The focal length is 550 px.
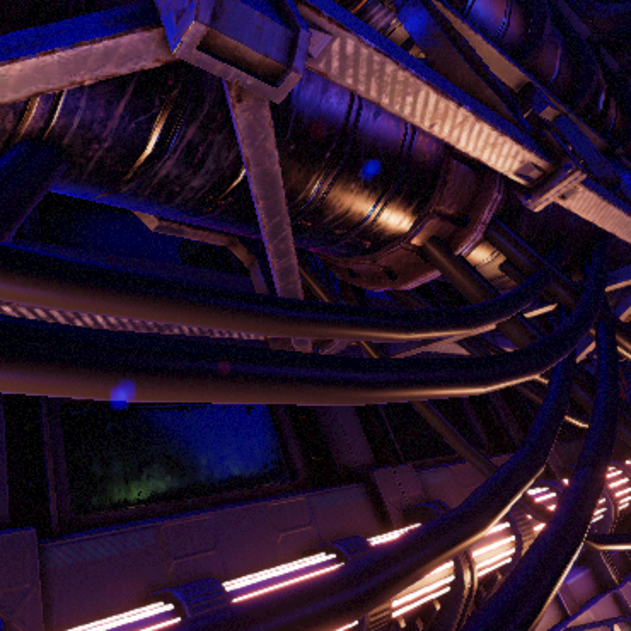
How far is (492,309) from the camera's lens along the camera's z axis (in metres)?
2.92

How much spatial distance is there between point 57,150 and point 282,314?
114 centimetres

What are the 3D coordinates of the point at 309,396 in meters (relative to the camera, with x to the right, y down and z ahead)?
(-0.02, 0.19, 1.37)

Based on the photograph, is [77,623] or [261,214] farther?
[77,623]

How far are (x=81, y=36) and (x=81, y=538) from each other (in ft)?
13.7

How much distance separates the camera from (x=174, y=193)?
251cm

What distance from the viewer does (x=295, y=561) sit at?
536 centimetres

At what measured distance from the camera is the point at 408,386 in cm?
166

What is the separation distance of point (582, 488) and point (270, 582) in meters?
3.22

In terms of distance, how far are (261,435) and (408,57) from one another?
583 cm

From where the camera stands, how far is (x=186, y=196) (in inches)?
101

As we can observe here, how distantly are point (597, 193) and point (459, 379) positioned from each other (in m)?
2.57

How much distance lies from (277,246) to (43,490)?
3.69 metres

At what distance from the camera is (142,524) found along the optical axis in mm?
4858

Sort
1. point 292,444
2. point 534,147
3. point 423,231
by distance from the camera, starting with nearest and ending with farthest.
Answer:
1. point 534,147
2. point 423,231
3. point 292,444

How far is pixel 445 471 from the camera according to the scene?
27.9ft

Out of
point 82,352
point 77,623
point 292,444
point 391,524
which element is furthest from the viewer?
point 292,444

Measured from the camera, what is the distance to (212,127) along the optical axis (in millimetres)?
2278

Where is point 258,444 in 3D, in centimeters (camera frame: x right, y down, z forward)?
(-78, 163, 721)

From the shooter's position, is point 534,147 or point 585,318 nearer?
point 534,147

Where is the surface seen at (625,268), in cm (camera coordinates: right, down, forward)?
(268, -44, 505)

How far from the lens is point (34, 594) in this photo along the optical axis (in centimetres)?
391

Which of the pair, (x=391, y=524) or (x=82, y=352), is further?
(x=391, y=524)
